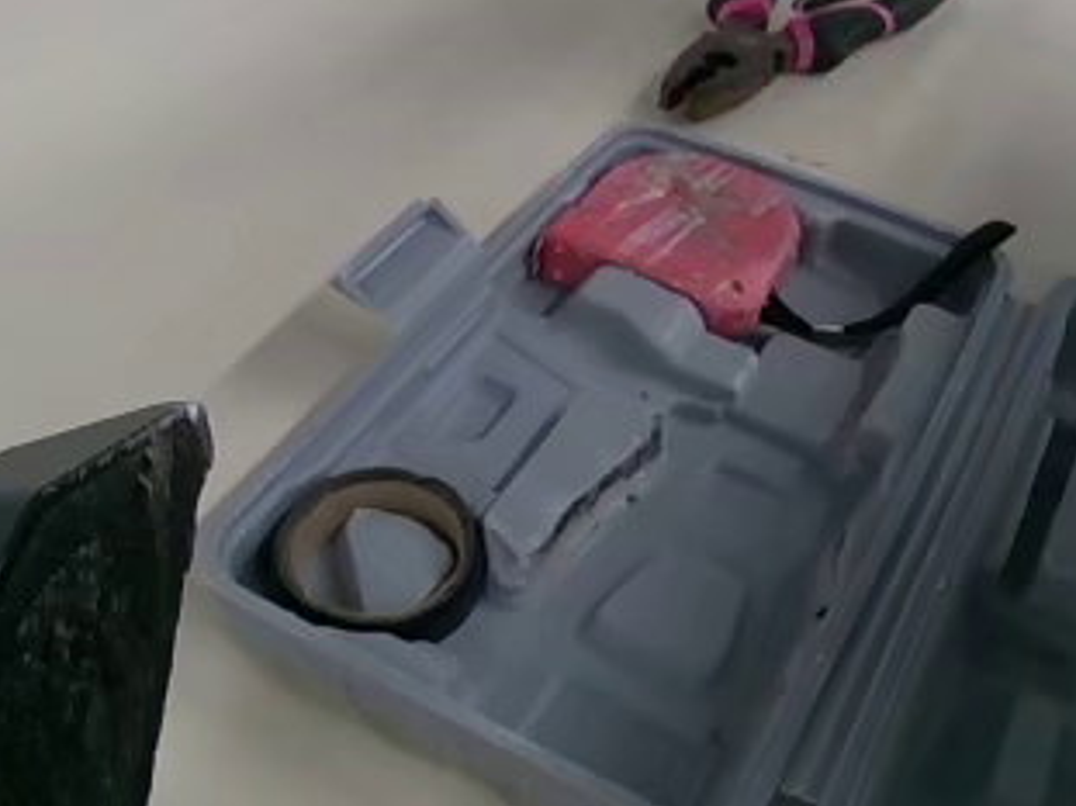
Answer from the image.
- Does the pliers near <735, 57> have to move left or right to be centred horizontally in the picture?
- left
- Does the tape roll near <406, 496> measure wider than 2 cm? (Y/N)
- Y
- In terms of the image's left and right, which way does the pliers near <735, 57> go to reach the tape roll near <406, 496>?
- left
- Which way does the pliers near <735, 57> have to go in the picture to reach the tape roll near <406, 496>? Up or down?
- down
